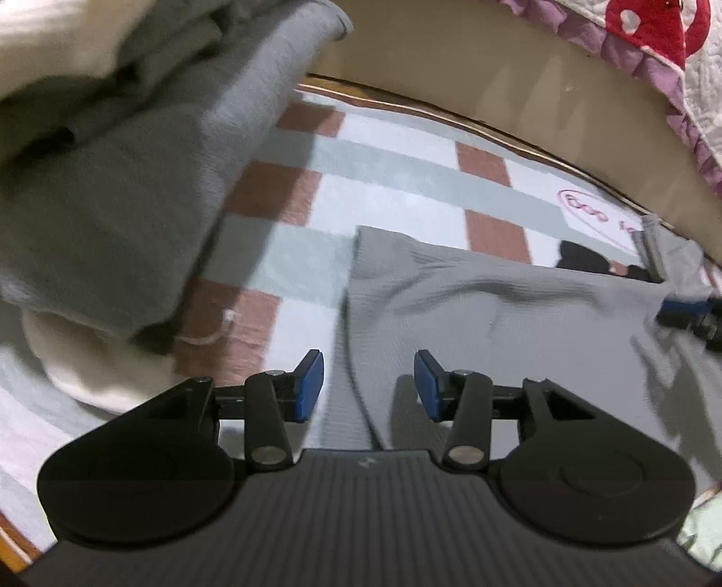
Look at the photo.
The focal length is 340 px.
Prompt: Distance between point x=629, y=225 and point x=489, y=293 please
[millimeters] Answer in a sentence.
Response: It comes to 399 mm.

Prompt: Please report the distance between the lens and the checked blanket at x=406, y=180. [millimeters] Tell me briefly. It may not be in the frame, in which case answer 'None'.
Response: About 322 mm.

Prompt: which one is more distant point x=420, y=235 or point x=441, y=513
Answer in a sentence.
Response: Point x=420, y=235 is further.

